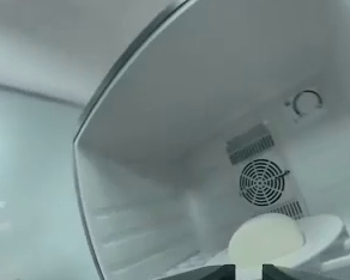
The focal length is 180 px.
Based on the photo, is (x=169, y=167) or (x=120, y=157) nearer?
(x=120, y=157)

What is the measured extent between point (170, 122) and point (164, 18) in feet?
0.524

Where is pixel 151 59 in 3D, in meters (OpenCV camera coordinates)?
(-0.027, -0.084, 0.197)

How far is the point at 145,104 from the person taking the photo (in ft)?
0.841

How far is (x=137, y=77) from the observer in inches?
8.50

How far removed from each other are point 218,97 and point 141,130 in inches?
5.18

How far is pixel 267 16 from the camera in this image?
6.02 inches

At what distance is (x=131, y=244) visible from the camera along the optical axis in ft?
0.849

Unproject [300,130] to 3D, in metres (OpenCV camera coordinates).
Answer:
(0.188, -0.023, 0.237)

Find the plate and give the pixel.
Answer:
(322,233)

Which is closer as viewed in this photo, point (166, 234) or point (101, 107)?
point (101, 107)

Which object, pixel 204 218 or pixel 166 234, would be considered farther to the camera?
pixel 204 218

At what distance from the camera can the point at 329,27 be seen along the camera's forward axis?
0.136m

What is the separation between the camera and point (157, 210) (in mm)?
323

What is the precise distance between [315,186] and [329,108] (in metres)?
0.124

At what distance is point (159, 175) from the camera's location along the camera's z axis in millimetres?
366

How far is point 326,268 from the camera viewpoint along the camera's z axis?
0.230 ft

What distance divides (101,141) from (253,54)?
0.249m
